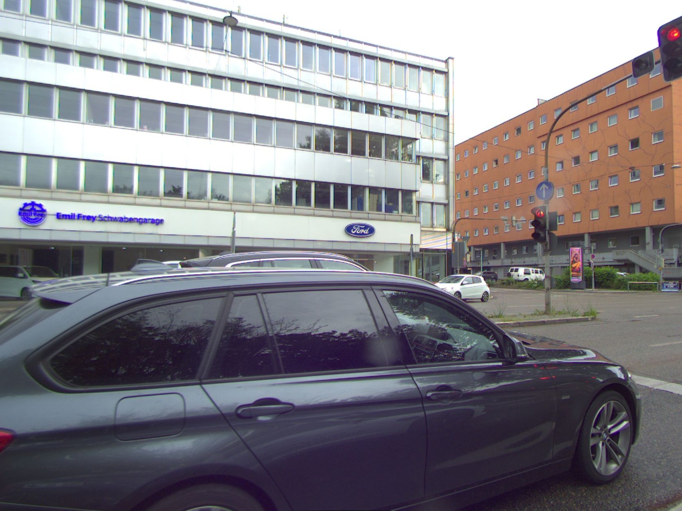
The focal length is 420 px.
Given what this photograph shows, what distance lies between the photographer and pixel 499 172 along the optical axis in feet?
245

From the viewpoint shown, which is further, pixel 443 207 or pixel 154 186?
pixel 443 207

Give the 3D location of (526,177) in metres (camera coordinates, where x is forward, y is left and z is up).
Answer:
(68.90, -30.66, 12.40)

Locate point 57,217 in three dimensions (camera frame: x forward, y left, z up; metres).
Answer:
(21.35, 14.25, 1.83)

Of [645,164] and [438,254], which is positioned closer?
[438,254]

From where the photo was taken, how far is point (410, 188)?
28966mm

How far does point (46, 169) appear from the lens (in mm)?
24042

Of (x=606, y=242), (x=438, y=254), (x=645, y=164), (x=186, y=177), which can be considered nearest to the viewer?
(x=186, y=177)

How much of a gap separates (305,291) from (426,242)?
31448 millimetres

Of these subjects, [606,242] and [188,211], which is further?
[606,242]

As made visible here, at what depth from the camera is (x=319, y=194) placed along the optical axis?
33.9 meters

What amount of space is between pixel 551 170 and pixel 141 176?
193 ft

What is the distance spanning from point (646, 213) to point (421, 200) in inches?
1371

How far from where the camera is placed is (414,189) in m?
33.4

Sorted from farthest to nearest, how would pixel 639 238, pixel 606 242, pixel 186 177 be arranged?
pixel 606 242 → pixel 639 238 → pixel 186 177

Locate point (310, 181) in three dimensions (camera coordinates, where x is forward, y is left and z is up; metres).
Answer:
(26.39, 1.93, 4.48)

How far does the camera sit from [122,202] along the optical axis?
2241cm

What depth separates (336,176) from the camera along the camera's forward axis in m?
26.8

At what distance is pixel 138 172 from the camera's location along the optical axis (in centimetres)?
2695

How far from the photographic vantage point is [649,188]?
1993 inches

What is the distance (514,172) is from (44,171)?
66758 millimetres

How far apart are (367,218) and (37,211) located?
18.0 m

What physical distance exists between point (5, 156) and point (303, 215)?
15866 mm
